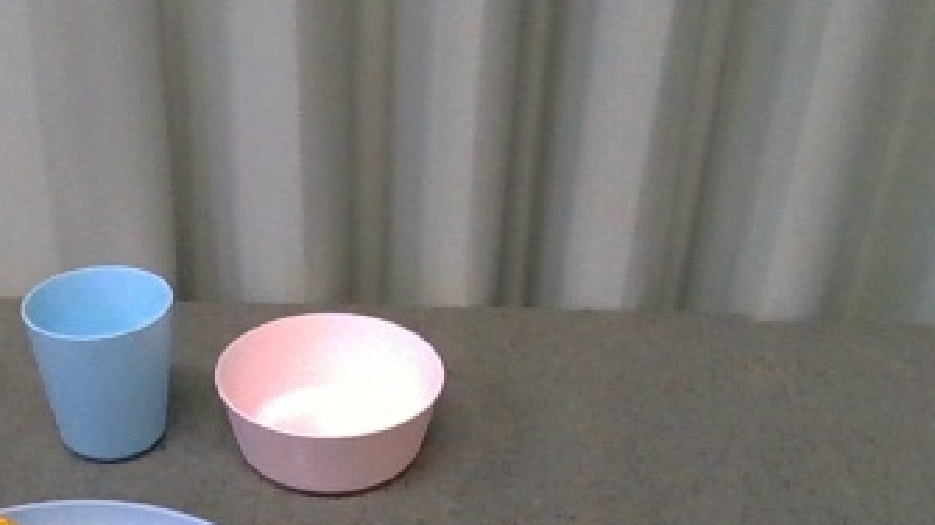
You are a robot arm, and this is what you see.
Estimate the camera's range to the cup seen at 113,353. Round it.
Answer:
About 22 in
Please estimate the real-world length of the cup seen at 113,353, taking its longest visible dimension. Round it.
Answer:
About 4 in
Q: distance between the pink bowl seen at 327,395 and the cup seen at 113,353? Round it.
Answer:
About 5 in
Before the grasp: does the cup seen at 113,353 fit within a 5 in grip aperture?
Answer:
Yes
